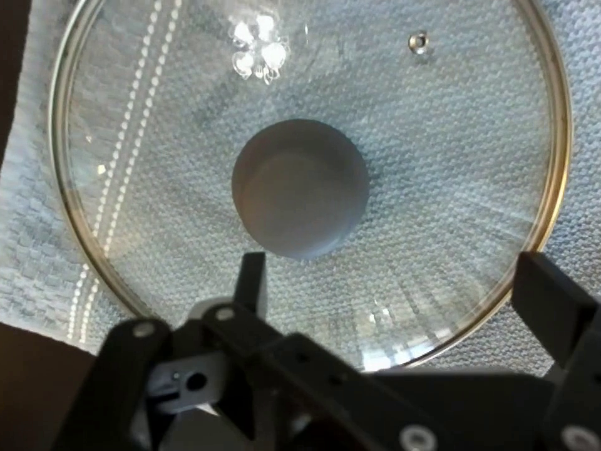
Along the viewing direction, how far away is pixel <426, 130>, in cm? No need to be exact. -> about 24 centimetres
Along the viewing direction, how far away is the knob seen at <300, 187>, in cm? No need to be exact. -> about 21 centimetres
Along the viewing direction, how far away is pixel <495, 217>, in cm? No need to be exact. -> about 25 centimetres
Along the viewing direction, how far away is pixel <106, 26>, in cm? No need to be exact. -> about 23 centimetres
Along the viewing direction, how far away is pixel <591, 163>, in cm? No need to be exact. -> about 24 centimetres
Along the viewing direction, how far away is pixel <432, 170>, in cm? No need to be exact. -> about 24 centimetres
